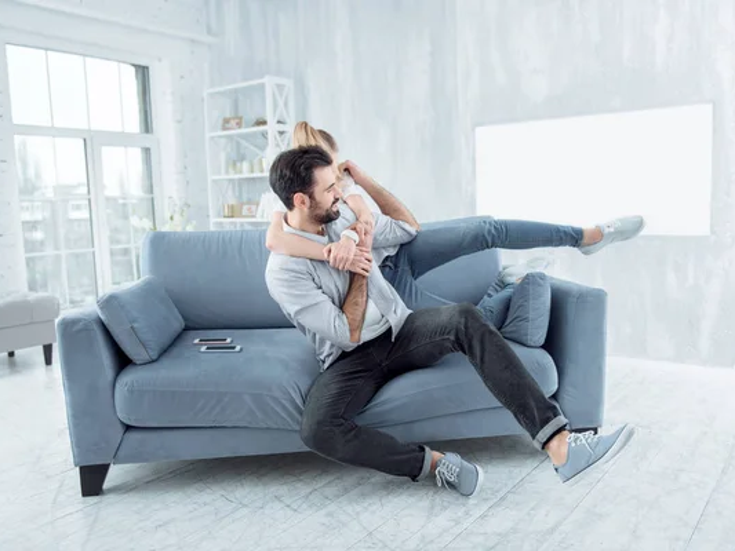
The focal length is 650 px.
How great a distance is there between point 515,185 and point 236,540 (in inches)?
114

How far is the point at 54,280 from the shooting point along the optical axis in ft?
16.6

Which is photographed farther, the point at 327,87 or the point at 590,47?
the point at 327,87

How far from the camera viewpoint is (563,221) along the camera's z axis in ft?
13.0

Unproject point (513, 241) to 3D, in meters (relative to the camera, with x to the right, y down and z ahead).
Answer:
(0.54, -0.12, 2.39)

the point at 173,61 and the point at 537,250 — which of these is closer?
the point at 537,250

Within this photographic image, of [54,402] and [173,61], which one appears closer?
[54,402]

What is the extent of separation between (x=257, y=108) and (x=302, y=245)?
12.2 ft

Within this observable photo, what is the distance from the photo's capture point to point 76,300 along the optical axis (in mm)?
5196

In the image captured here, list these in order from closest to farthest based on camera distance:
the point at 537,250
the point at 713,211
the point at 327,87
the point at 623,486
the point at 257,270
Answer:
1. the point at 623,486
2. the point at 257,270
3. the point at 713,211
4. the point at 537,250
5. the point at 327,87

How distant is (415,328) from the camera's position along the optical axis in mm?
2158

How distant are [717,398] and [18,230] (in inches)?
179

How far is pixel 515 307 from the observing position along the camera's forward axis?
2.38 meters

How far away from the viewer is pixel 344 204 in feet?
7.70

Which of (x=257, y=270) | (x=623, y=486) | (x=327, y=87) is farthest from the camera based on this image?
(x=327, y=87)

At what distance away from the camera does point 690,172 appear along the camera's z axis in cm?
348

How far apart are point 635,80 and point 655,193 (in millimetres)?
631

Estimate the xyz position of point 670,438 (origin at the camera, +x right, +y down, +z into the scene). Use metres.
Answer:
(1.16, 0.63, 2.51)

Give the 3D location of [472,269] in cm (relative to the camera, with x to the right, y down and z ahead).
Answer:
(45, -3, 280)

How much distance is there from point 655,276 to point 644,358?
48 centimetres

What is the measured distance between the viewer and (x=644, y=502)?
2008 mm

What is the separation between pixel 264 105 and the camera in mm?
5454

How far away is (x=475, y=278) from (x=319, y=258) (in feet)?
3.00
